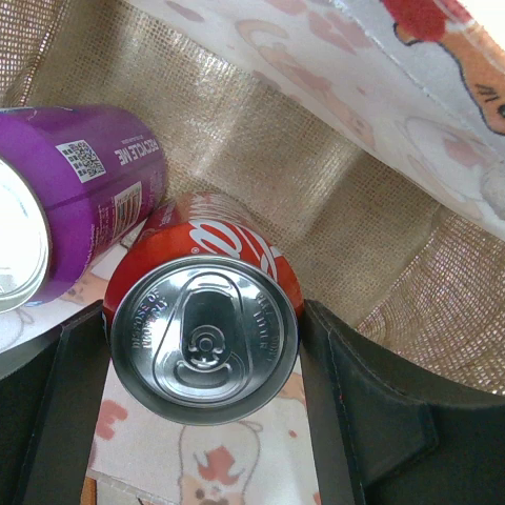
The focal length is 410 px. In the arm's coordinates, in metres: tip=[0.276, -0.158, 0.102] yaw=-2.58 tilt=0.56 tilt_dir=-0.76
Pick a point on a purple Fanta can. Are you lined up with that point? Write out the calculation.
Purple Fanta can: at (5, 199)
Spot straight below the gripper: (205, 309)
Gap right in the picture ≈ -0.049 m
Gap up in the picture ≈ 0.045 m
Picture right, in the arm's axes = (cos(yaw), sin(yaw)) = (cos(-2.58), sin(-2.58)) = (-0.846, -0.533)
Picture up, in the arm's axes = (-sin(yaw), cos(yaw)) = (0.533, -0.846)
Move = gap right * picture right + gap up * picture up = -0.049 * (-0.846, -0.533) + 0.045 * (0.533, -0.846) = (0.065, -0.012) m
Goal = tip + move = (0.276, -0.158) + (0.065, -0.012) = (0.341, -0.170) m
Distance to move = sqrt(0.065^2 + (-0.012)^2) = 0.066 m
Lined up (within 0.02 m)? 0.066 >= 0.02, so no
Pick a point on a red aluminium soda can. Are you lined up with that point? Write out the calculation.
Red aluminium soda can: at (204, 302)
Spot straight below the gripper: (205, 309)
Gap right in the picture ≈ 0.005 m
Gap up in the picture ≈ 0.016 m
Picture right, in the arm's axes = (cos(yaw), sin(yaw)) = (cos(-2.58), sin(-2.58)) = (-0.846, -0.533)
Picture up, in the arm's axes = (-sin(yaw), cos(yaw)) = (0.533, -0.846)
Move = gap right * picture right + gap up * picture up = 0.005 * (-0.846, -0.533) + 0.016 * (0.533, -0.846) = (0.004, -0.016) m
Goal = tip + move = (0.276, -0.158) + (0.004, -0.016) = (0.280, -0.174) m
Distance to move = sqrt(0.004^2 + (-0.016)^2) = 0.016 m
Lined up (within 0.02 m)? 0.016 < 0.02, so yes
